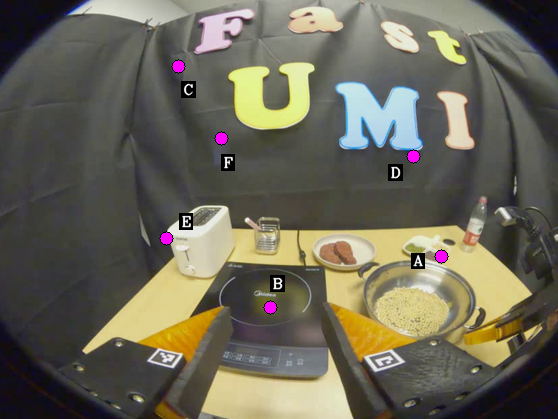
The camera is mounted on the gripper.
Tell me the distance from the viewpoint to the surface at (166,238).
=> around 39in
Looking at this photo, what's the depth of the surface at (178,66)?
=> around 28in
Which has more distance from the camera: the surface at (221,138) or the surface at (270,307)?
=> the surface at (221,138)
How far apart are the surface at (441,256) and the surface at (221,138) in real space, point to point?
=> around 39in
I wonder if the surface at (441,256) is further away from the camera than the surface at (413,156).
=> no
